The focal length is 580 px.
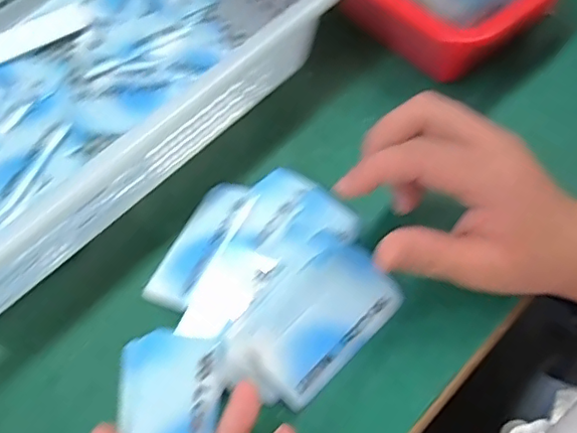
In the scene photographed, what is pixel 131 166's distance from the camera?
13.04 inches

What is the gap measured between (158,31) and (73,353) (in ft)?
0.80

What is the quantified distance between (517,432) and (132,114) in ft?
1.03

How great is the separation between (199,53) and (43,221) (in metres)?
0.17

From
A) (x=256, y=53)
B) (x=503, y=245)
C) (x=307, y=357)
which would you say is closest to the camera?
(x=503, y=245)

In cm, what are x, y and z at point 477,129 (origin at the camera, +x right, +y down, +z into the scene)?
(9.0, -4.1, 27.3)

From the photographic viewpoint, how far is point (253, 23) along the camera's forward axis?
429 mm

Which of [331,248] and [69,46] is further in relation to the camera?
[69,46]

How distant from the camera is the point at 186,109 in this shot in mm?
332

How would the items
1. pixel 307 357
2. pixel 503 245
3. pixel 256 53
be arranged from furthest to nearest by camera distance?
pixel 256 53 → pixel 307 357 → pixel 503 245

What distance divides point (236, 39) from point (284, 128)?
0.09 metres

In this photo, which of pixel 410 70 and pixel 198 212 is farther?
pixel 410 70

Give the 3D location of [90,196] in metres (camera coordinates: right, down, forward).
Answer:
(-0.111, -0.011, 0.324)

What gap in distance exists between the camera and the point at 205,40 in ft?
1.40

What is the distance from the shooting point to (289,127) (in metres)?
0.40

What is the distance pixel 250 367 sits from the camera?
0.29 metres

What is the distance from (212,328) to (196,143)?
0.12 metres

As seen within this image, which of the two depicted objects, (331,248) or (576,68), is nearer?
(331,248)

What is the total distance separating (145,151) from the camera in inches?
13.06

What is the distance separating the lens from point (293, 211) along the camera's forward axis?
0.34m

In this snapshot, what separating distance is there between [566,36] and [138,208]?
12.84 inches

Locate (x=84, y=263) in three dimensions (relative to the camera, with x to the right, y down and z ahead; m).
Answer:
(-0.119, 0.027, 0.336)

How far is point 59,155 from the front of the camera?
0.38 meters
